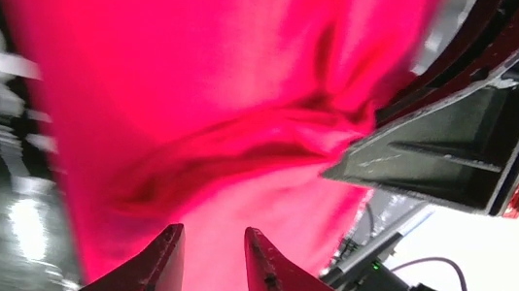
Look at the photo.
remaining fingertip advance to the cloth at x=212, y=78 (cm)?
3.1

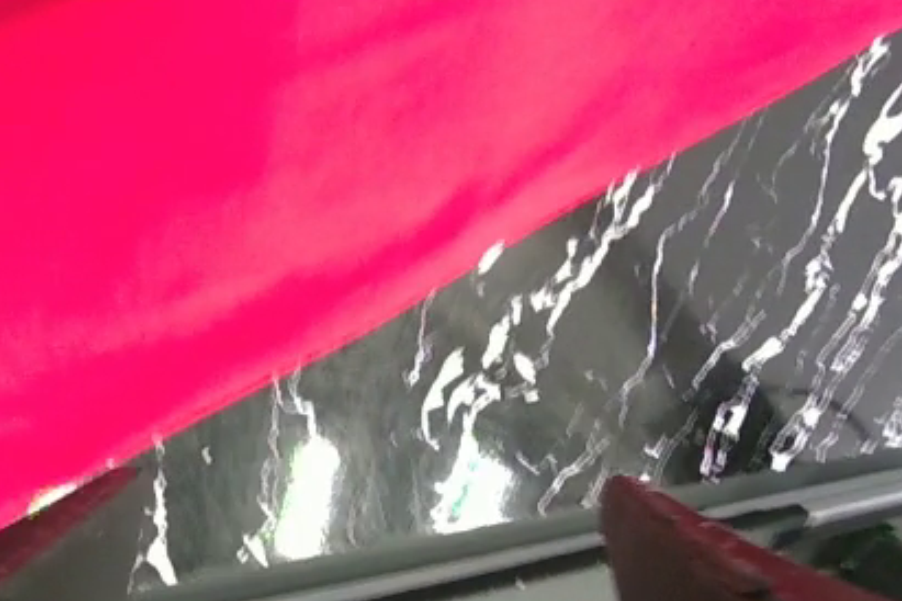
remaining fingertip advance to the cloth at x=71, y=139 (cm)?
8.4

